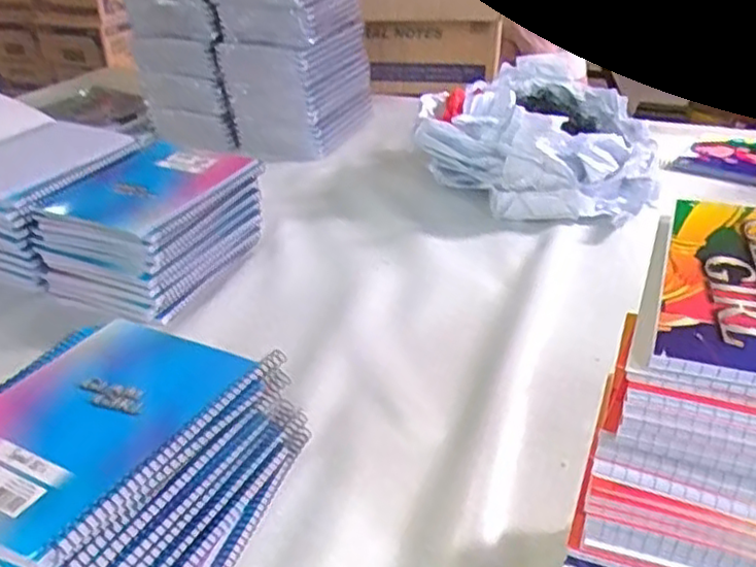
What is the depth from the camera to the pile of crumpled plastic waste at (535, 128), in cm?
99.9
